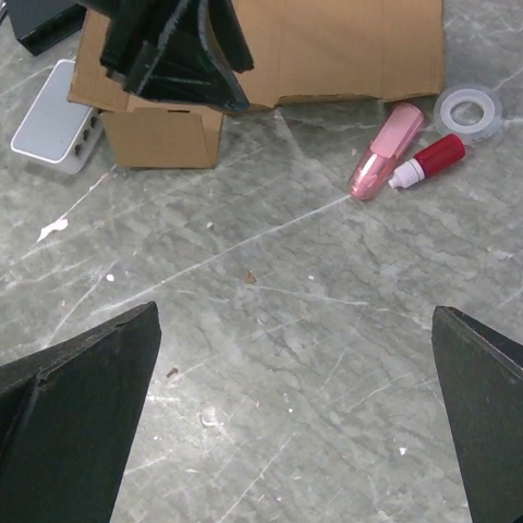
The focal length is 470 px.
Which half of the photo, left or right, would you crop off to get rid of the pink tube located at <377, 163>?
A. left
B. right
B.
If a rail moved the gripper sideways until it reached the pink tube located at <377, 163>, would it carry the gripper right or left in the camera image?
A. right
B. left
A.
